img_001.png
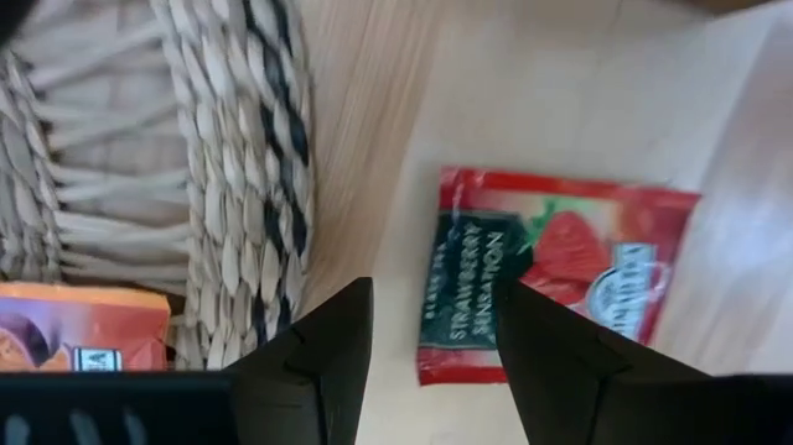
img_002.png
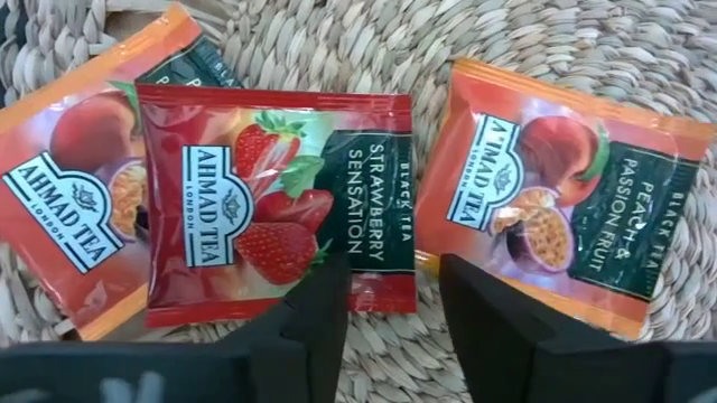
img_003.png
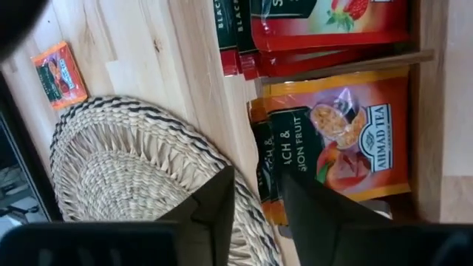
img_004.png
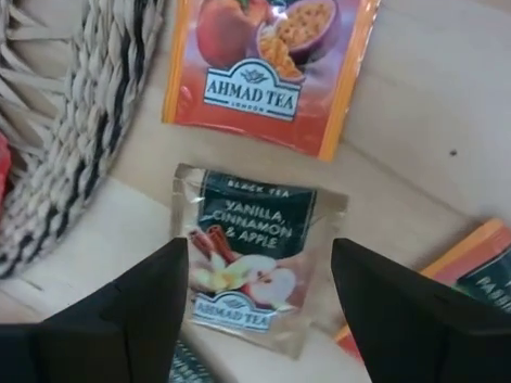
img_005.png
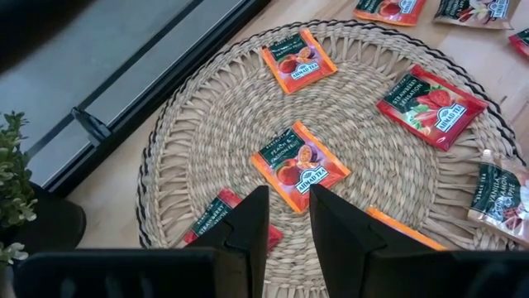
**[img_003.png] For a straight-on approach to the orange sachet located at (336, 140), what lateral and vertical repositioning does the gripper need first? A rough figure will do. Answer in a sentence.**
To face the orange sachet located at (336, 140) head-on, the hand should translate 3cm to the right and 2cm up.

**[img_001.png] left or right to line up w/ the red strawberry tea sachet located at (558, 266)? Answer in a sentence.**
With respect to the fingers, the red strawberry tea sachet located at (558, 266) is located on the right.

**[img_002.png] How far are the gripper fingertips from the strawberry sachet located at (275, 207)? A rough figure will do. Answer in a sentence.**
The strawberry sachet located at (275, 207) lies roughly 4cm from the fingertips.

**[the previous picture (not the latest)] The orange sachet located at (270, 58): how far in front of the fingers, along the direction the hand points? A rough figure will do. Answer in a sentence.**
The forward distance from the fingertips along the gripper's pointing direction to the orange sachet located at (270, 58) is 3cm.

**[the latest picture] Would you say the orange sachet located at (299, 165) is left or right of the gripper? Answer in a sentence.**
With respect to the fingers, the orange sachet located at (299, 165) is located on the right.

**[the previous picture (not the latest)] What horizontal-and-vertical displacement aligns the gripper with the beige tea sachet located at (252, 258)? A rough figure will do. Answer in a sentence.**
The alignment correction needed for the beige tea sachet located at (252, 258) in the end effector's frame is 0cm to the left and 2cm down.

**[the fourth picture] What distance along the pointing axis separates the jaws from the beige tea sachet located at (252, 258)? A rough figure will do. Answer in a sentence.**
Moving straight along its axis, the tool tip reaches the level of the beige tea sachet located at (252, 258) after 3cm.

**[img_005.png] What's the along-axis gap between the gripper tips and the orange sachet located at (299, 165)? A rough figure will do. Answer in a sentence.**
Depth-wise, along the approach, the orange sachet located at (299, 165) lies in front of the fingers by 14cm.

